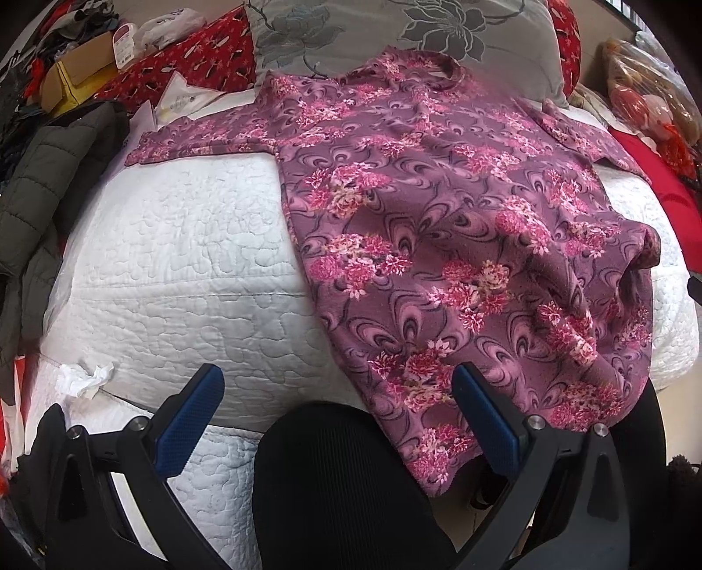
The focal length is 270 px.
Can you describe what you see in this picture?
A purple garment with pink flowers is spread out on a white quilted bed, with a large grey pillow behind it and two gripper jaws in the foreground.
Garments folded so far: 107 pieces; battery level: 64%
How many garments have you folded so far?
107 pieces.
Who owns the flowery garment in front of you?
I can't tell that from a photo.
What's the 3D distance the point located at (342,482) to the spot at (262,139)?
13.4 inches
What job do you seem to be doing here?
Probably folding or laying out clothing.
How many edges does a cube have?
Twelve.
Checking: how far is the white quilted bed located at (184,246) from my camera right now?
9.0 inches
